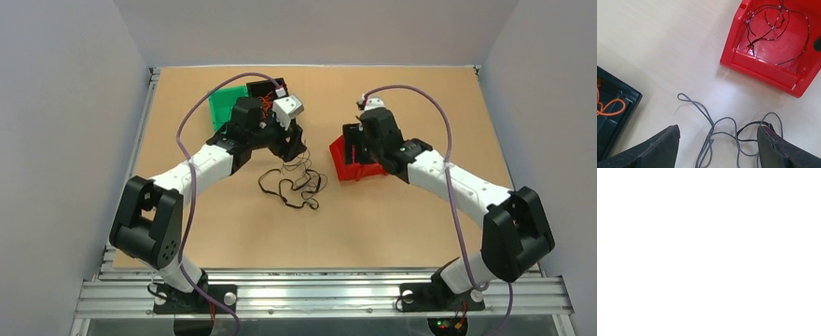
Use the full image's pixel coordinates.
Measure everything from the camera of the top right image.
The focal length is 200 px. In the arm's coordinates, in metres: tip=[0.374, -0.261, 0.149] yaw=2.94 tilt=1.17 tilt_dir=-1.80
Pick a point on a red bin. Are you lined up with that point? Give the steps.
Red bin: pixel (765, 68)
Going straight down, the gripper lands at: (715, 146)
Offset right in the picture ≈ 0.064 m
Offset up in the picture ≈ 0.096 m
Picture right, in the arm's axes = (cos(yaw), sin(yaw)) = (cos(2.94), sin(2.94)) = (-0.980, 0.200)
Picture up, in the arm's axes = (-sin(yaw), cos(yaw)) = (-0.200, -0.980)
Move = offset right × picture right + offset up × picture up = 0.064 × (-0.980, 0.200) + 0.096 × (-0.200, -0.980) = (-0.082, -0.081) m
New position = tip + move = (0.374, -0.261) + (-0.082, -0.081) = (0.292, -0.342) m
Length of the move = √((-0.082)² + (-0.081)²) = 0.115 m
Lined up (within 0.02 m)? 0.115 ≥ 0.02, so no
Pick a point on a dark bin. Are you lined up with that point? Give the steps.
Dark bin: pixel (616, 130)
Going straight down, the gripper lands at: (715, 146)
Offset right in the picture ≈ -0.115 m
Offset up in the picture ≈ 0.013 m
Picture right, in the arm's axes = (cos(yaw), sin(yaw)) = (cos(2.94), sin(2.94)) = (-0.980, 0.200)
Picture up, in the arm's axes = (-sin(yaw), cos(yaw)) = (-0.200, -0.980)
Move = offset right × picture right + offset up × picture up = -0.115 × (-0.980, 0.200) + 0.013 × (-0.200, -0.980) = (0.110, -0.036) m
New position = tip + move = (0.374, -0.261) + (0.110, -0.036) = (0.484, -0.297) m
Length of the move = √(0.110² + (-0.036)²) = 0.116 m
Lined up (within 0.02 m)? 0.116 ≥ 0.02, so no
